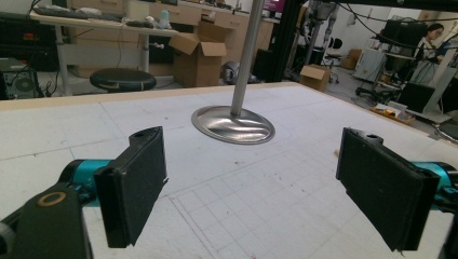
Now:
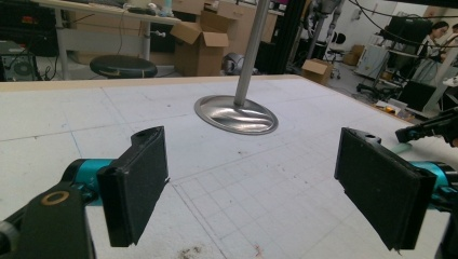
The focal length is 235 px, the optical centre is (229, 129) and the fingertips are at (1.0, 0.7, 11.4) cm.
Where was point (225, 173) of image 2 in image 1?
[222, 184]
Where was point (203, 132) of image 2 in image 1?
[200, 143]
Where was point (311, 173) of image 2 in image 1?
[308, 181]
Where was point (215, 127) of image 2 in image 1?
[212, 138]
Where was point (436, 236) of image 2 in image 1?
[437, 242]
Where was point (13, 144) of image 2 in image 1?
[13, 162]
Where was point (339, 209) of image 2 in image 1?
[336, 217]
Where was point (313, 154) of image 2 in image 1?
[310, 162]
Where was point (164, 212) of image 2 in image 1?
[161, 225]
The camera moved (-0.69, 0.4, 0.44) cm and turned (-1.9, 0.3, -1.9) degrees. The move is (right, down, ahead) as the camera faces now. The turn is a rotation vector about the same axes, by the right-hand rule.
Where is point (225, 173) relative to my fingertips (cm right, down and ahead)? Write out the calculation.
Same point in image 1: (222, 184)
Lens distortion: small
With the camera's turn undone = (222, 184) rotated by (1.9, -0.3, 1.9) degrees = (219, 176)
Shift in x = 219 − 225 = -6 px, too small to triangulate
Depth ≈ 26.8 cm
Right of the camera = (x − centre x) × depth / focal length = (225 − 229) × 26.8 / 235 = -0.5 cm
Down from the camera = (y − centre y) × depth / focal length = (173 − 129) × 26.8 / 235 = 5.0 cm
From the fingertips = (right, down, depth) − fingertips = (-0.5, 5.0, 26.8) − (1.0, 0.7, 11.4) = (-1.5, 4.3, 15.4) cm
Would the fingertips close on that exact spot? no
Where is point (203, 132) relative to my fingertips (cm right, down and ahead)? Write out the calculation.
Same point in image 1: (200, 143)
Lens distortion: small
With the camera's turn undone = (200, 143) rotated by (1.9, -0.3, 1.9) degrees = (198, 134)
Shift in x = 198 − 203 = -5 px, too small to triangulate
Depth ≈ 33.8 cm
Right of the camera = (x − centre x) × depth / focal length = (203 − 229) × 33.8 / 235 = -3.7 cm
Down from the camera = (y − centre y) × depth / focal length = (132 − 129) × 33.8 / 235 = 0.4 cm
From the fingertips = (right, down, depth) − fingertips = (-3.7, 0.4, 33.8) − (1.0, 0.7, 11.4) = (-4.7, -0.3, 22.4) cm
Would the fingertips close on that exact spot? no
